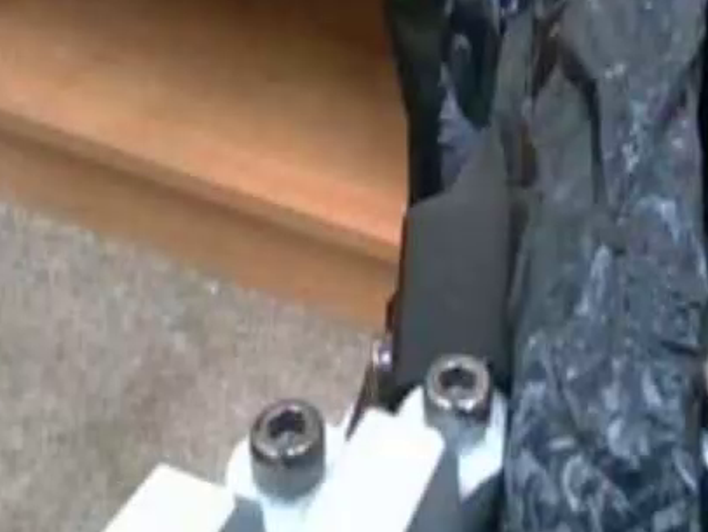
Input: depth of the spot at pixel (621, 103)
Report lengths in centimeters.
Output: 10.2 cm.
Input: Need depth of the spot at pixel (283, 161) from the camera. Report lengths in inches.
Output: 24.0 in.
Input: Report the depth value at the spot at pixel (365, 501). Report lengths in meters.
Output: 0.080 m.
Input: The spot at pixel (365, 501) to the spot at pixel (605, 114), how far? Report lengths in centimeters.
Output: 4.7 cm.
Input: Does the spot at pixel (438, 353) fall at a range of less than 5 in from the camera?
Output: Yep.
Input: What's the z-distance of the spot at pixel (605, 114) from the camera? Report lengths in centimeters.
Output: 10.2 cm.
